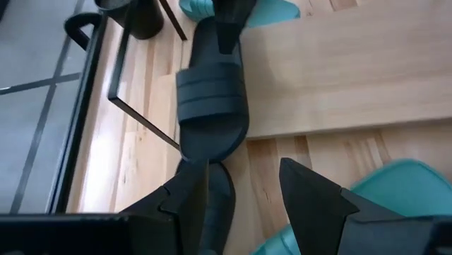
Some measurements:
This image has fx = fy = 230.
> What's the minimum gripper opening that fits around the black slide seen at (212, 103)? Roughly is fine. Spell it out.
Nine centimetres
